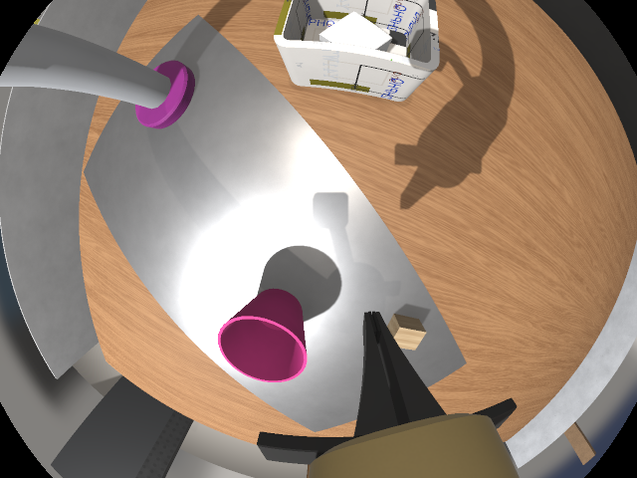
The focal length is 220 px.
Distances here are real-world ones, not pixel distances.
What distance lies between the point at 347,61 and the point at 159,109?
21.4 cm

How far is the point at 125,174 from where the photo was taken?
0.222 metres

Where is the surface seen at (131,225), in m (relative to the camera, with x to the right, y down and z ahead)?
(-0.268, -0.019, 0.241)

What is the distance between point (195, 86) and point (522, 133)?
415 millimetres

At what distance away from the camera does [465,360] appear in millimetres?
270

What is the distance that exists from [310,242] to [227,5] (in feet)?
1.112

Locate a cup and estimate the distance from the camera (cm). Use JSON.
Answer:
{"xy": [265, 340], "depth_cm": 24.1}

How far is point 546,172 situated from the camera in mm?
188

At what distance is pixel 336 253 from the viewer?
234mm

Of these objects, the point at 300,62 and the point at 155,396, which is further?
the point at 155,396

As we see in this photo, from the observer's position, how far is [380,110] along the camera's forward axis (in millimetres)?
194

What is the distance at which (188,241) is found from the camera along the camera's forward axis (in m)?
0.241

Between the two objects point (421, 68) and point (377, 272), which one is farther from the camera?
point (377, 272)

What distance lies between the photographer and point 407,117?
193 millimetres

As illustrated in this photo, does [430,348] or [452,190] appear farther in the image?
[430,348]

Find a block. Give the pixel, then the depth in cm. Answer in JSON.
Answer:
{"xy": [406, 331], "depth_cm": 22.3}

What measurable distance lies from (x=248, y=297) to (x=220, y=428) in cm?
43.7

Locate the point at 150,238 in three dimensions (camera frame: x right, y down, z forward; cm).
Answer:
(-22.8, -0.1, 24.3)

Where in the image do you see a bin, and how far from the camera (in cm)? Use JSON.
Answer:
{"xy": [356, 61], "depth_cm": 12.8}

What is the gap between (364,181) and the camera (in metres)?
0.214
